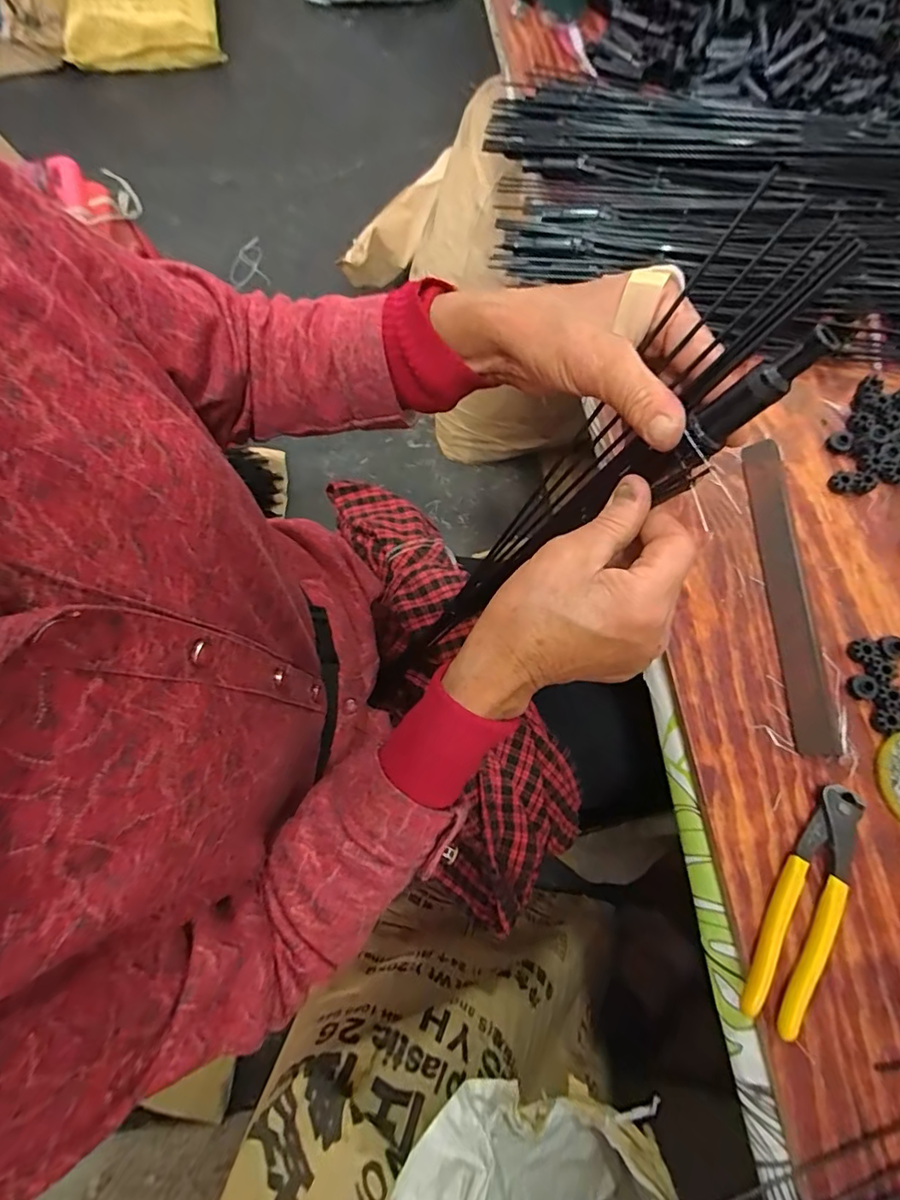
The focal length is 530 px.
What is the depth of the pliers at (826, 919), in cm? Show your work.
Opposite edges: (854, 794), (776, 1031)
Real size across the view: about 17.1 cm
Size in pixels = sqrt((854 - 776)^2 + (1031 - 794)^2) = 250 px
Distance from the camera = focal length * real size / size in pixels = 530 * 17.1 / 250 = 36.3 cm
